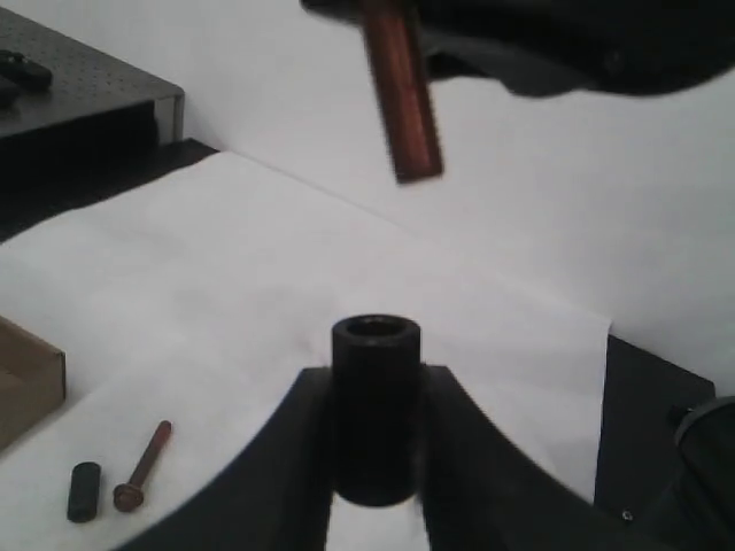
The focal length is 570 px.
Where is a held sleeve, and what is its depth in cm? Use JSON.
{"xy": [377, 344], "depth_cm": 10.2}
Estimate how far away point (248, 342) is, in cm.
51.4
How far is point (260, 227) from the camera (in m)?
0.67
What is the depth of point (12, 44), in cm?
76.7
